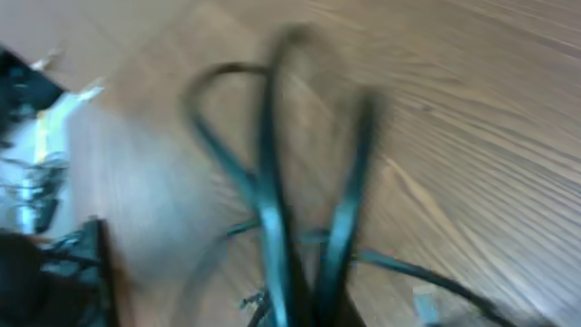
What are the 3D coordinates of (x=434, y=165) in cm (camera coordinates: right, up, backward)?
(14.6, -0.2, -37.2)

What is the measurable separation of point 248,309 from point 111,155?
0.440 m

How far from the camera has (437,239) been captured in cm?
33.3

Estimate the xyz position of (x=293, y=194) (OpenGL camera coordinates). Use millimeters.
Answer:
(5, -36, -442)

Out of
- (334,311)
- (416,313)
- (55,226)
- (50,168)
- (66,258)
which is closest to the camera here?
(334,311)

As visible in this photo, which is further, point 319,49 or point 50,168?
point 50,168

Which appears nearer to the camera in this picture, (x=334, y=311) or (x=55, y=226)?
(x=334, y=311)

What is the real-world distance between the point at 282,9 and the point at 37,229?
2.394m

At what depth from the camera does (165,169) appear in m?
0.592

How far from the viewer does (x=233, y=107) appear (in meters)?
0.591

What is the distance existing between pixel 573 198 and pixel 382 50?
29.3 centimetres

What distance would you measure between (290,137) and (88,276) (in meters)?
0.309

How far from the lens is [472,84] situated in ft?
1.302

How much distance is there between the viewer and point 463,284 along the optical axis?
30.4cm

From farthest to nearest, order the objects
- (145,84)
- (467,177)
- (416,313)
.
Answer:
(145,84) > (467,177) > (416,313)

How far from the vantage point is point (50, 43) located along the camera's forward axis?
31.60 inches

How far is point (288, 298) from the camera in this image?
0.244 ft

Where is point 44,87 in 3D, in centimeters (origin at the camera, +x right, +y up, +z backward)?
(-209.1, 65.2, -332.3)

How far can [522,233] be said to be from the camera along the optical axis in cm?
30.1

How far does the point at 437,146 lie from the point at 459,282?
5.47 inches

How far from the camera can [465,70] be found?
412mm

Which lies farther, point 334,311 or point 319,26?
point 319,26

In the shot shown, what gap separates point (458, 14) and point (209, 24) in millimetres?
514
